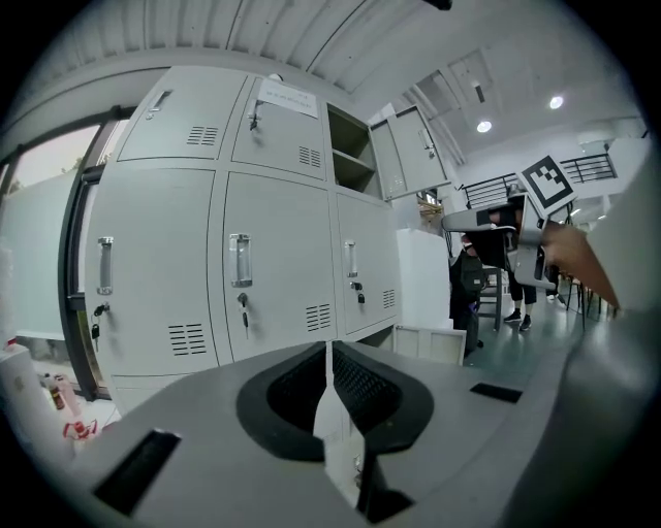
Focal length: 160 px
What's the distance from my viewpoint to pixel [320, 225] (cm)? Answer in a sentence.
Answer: Pixel [320, 225] lies at roughly 40.7 cm from the camera.
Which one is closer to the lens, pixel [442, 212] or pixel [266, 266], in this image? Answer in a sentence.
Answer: Between pixel [442, 212] and pixel [266, 266], the one that comes first in depth is pixel [266, 266].
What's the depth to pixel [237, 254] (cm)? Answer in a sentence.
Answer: From the viewpoint of this photo, pixel [237, 254] is 29.0 cm away.
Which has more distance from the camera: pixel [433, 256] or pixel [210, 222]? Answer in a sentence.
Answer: Of pixel [210, 222] and pixel [433, 256], the one with the larger depth is pixel [433, 256].
